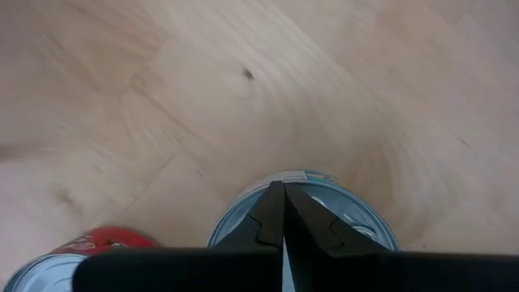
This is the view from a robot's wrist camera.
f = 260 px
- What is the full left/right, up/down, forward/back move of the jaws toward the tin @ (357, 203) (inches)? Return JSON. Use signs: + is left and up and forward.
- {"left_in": -1.4, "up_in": -0.5, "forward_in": 0.5}
